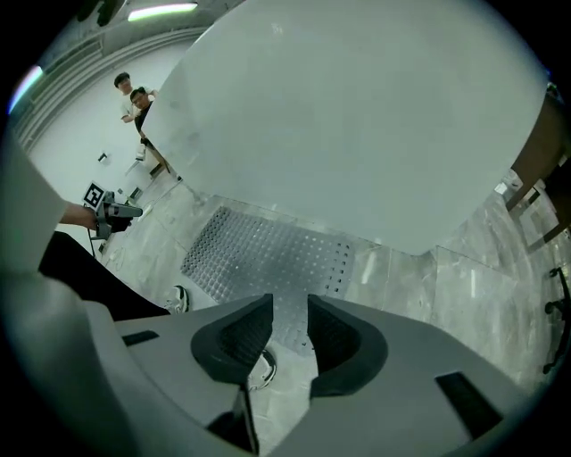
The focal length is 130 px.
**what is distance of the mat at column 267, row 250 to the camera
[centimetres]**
47.8

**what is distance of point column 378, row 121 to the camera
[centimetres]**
14.5

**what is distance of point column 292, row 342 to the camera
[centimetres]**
31.2

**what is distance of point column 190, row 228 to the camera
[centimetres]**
66.5

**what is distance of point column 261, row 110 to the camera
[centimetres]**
21.4

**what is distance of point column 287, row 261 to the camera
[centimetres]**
43.8

